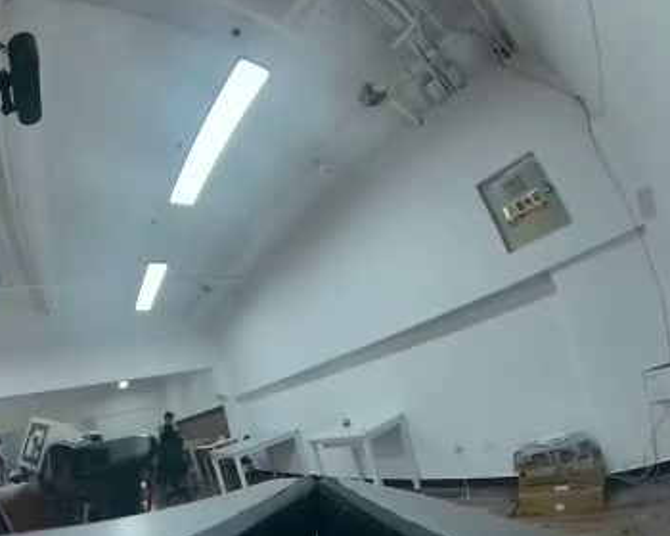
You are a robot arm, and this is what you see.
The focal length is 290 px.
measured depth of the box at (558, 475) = 1.27m
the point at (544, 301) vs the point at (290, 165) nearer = The point at (544, 301)
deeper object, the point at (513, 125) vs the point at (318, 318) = The point at (318, 318)
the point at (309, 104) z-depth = 2.34m
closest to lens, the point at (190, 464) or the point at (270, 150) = The point at (270, 150)
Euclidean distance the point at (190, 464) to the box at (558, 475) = 6.27m
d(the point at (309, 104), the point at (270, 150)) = 0.57m
